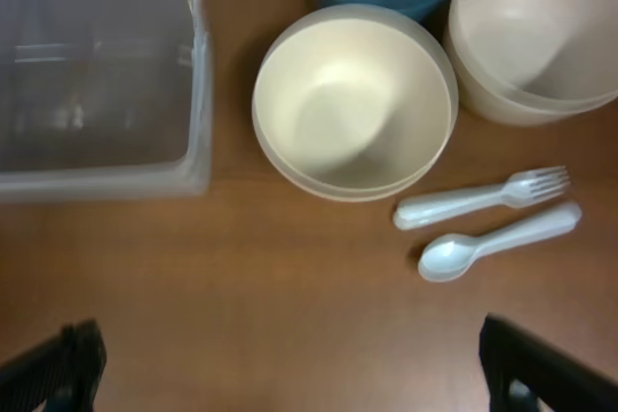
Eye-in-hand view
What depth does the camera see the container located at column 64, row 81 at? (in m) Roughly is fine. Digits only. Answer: 0.40
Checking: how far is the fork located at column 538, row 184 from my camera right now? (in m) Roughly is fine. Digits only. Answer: 0.36
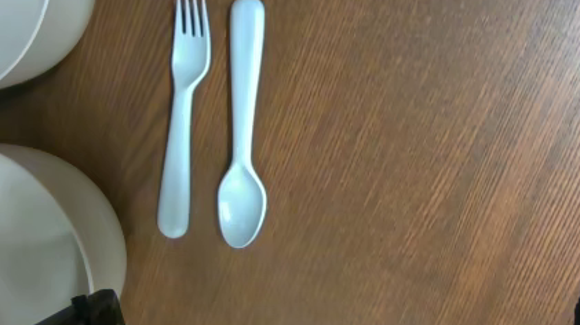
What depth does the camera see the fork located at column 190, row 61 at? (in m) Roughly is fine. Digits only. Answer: 0.29
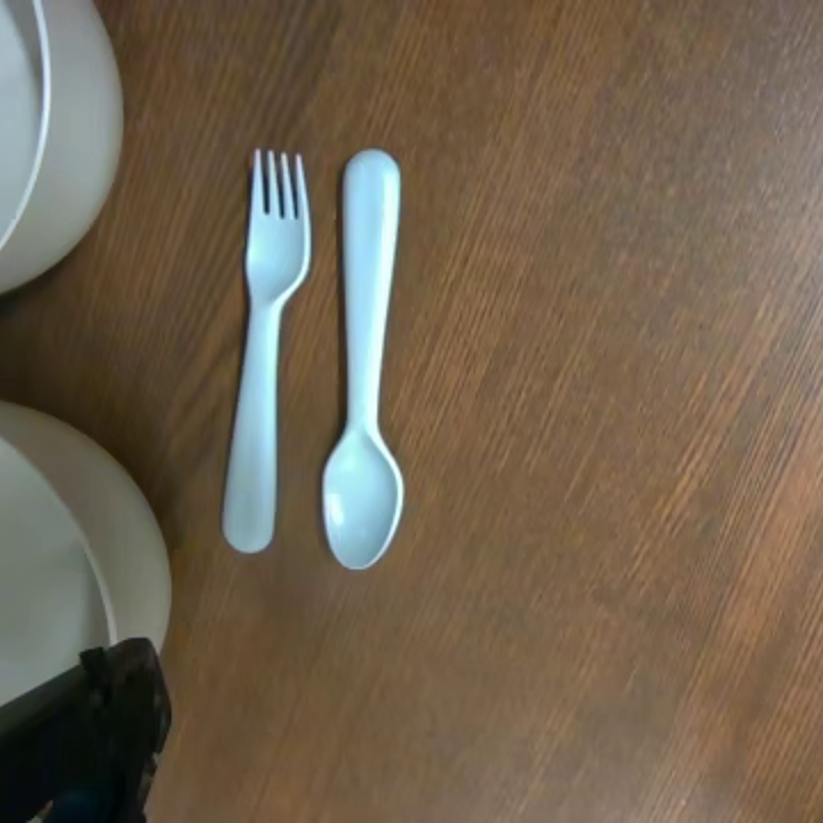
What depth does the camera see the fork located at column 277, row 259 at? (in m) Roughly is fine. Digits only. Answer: 0.29
